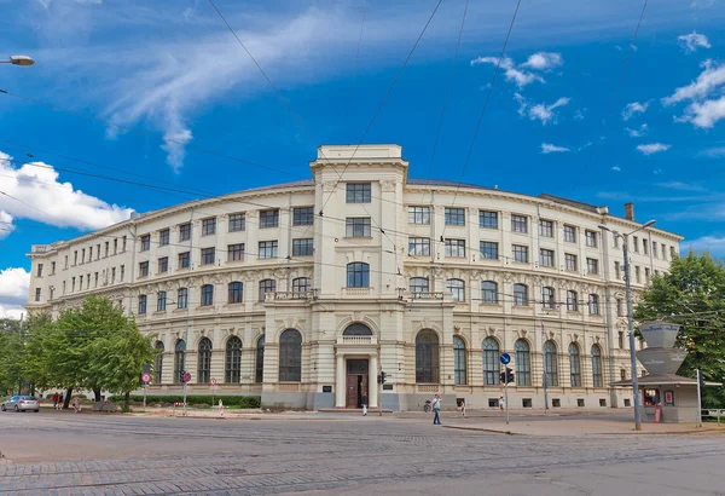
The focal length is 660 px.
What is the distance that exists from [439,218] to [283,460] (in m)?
45.2

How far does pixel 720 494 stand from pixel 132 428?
934 inches

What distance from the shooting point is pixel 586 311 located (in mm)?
65125

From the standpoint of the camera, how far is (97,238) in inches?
3088

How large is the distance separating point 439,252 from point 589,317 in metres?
17.9

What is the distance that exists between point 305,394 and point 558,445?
3251cm

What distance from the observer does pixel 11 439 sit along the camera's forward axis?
72.7 ft

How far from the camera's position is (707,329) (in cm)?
4188

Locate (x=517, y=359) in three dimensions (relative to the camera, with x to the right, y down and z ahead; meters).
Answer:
(14.18, 10.21, 59.91)

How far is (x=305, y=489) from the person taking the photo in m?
11.7

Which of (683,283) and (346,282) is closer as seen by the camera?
(683,283)

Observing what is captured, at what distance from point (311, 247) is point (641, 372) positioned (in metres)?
36.2

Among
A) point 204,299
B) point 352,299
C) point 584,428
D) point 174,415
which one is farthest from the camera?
point 204,299

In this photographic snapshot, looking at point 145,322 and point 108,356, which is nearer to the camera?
point 108,356

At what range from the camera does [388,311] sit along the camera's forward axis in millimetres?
51531

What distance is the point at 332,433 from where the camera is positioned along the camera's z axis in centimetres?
2625

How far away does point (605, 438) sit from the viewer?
1031 inches

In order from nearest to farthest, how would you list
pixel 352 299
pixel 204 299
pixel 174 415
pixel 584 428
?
pixel 584 428 → pixel 174 415 → pixel 352 299 → pixel 204 299

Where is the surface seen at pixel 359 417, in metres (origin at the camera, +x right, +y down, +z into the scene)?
(-0.20, 11.02, 42.56)

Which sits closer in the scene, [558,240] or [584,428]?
[584,428]

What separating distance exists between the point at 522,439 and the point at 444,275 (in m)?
34.6

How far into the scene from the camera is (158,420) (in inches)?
1454

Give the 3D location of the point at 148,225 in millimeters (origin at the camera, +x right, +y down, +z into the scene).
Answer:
(-23136, -2411, 70750)
